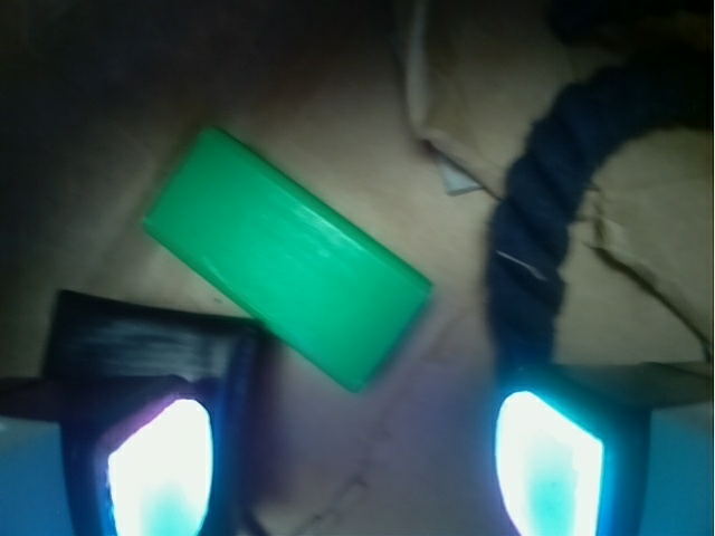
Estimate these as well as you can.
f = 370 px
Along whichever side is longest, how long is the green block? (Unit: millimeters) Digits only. 62
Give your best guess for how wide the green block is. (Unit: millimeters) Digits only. 29
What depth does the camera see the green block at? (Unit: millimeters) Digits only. 78
